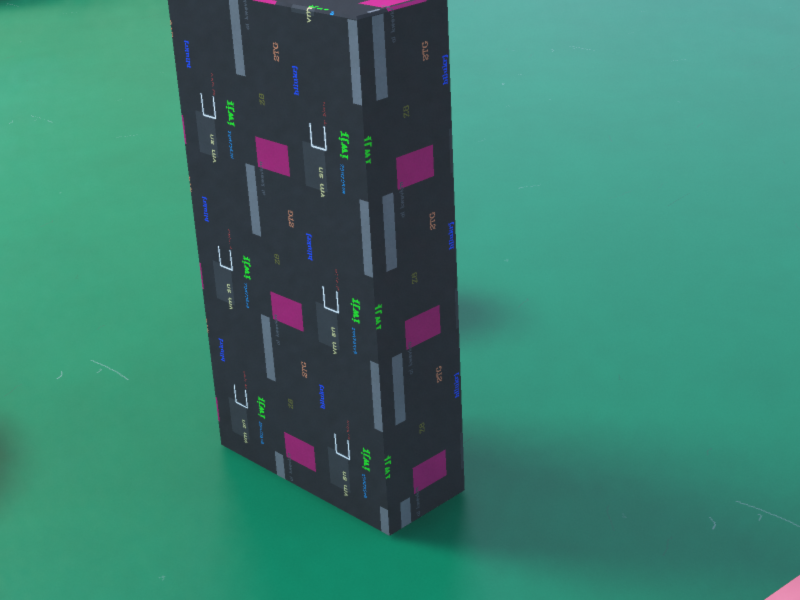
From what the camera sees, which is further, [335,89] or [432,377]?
[432,377]

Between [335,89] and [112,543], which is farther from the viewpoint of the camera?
[112,543]

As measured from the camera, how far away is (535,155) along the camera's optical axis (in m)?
0.775

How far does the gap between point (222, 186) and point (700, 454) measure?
189mm

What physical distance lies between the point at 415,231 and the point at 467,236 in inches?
10.32

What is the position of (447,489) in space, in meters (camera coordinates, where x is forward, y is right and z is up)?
(0.454, 0.016, -0.063)

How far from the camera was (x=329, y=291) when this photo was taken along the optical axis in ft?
1.374

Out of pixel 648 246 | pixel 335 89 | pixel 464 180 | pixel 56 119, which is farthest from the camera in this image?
pixel 56 119

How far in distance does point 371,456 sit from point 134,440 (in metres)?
0.115

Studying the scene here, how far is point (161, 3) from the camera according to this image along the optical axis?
1.195m

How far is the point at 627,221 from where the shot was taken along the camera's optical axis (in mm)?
677

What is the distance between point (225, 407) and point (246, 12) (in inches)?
5.88

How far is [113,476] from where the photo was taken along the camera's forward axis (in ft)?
1.582

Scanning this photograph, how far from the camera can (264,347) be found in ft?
1.493

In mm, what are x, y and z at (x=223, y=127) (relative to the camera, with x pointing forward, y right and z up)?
(431, -56, 54)

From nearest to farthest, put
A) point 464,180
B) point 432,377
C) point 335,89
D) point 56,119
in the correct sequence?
1. point 335,89
2. point 432,377
3. point 464,180
4. point 56,119

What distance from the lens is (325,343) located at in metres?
0.429

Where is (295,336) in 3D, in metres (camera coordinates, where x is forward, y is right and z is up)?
(0.440, -0.034, -0.012)

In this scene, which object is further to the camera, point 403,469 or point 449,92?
point 403,469

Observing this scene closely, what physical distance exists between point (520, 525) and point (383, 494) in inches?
1.82

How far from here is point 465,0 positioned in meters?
1.146

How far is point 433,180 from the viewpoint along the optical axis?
1.341 ft

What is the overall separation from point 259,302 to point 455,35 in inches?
24.78
